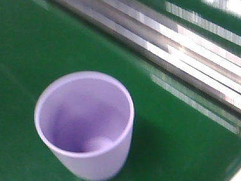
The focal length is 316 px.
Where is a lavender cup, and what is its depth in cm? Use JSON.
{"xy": [85, 126], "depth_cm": 31.8}
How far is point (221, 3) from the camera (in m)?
0.43
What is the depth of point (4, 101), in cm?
37.1
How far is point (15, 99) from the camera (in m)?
0.37
